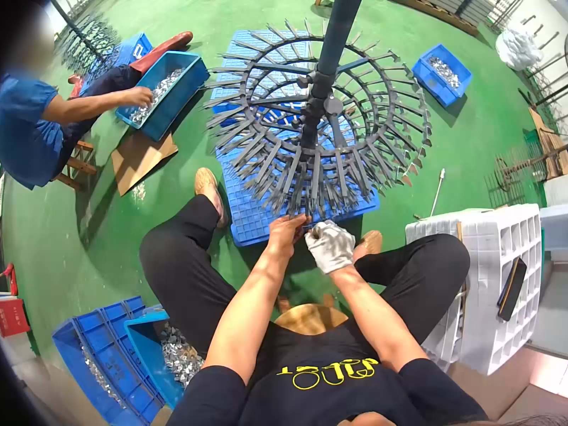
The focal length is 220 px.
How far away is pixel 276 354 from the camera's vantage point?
34.8 cm

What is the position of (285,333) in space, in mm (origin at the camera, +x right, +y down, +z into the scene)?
(-2, 251, 408)

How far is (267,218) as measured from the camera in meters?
0.642

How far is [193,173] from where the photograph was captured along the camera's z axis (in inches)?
31.93

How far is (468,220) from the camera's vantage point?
0.434m

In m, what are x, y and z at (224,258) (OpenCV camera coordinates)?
(-0.222, 0.163, 0.771)

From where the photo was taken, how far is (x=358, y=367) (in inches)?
8.73

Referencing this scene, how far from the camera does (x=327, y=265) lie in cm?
44.5

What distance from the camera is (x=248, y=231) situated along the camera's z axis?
638mm

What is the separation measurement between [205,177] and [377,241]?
2.233 ft

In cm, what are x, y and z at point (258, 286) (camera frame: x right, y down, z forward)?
(-4.9, 13.2, 38.0)

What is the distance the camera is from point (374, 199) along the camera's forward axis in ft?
2.082

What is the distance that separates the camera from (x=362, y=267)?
0.596 metres
